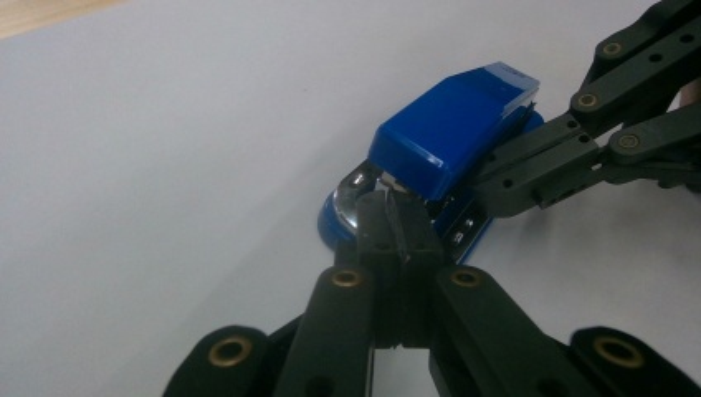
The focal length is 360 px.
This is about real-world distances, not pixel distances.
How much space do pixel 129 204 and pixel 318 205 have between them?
0.074 metres

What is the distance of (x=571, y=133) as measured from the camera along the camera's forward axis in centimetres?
11.6

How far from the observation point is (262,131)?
0.173 m

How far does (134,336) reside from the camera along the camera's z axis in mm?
112

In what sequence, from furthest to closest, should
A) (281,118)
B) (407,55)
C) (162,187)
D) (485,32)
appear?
(485,32), (407,55), (281,118), (162,187)

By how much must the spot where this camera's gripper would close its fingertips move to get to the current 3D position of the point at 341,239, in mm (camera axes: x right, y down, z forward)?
(-13, 7, 19)

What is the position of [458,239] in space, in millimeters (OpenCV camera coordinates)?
(38, 14, 126)

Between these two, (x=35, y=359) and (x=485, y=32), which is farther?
(x=485, y=32)

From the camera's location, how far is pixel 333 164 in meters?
0.166

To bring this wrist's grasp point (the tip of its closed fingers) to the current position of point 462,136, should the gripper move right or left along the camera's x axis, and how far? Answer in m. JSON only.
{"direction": "right", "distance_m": 0.021}

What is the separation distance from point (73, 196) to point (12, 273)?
0.033m

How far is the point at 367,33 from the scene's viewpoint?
240 mm

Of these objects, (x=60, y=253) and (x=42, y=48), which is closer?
(x=60, y=253)

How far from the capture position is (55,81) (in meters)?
0.177

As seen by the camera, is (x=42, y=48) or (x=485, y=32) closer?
(x=42, y=48)

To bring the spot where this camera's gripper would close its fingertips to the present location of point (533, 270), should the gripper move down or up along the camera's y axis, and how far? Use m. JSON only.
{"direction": "down", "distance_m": 0.021}

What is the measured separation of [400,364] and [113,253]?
0.352 ft

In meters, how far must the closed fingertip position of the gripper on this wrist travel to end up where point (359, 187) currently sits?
0.025

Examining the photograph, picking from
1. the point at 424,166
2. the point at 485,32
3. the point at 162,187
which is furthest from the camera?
the point at 485,32

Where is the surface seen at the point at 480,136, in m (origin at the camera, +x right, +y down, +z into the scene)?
(0.036, -0.017, 0.100)

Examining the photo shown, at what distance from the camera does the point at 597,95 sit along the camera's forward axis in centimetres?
12.3

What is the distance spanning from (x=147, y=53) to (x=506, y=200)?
7.93 inches

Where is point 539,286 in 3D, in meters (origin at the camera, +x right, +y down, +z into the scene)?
(0.074, 0.034, 0.140)

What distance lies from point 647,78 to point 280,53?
0.580 feet

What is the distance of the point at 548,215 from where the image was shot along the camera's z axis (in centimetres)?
16.2

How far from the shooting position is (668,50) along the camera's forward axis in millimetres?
118

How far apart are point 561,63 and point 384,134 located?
0.715 ft
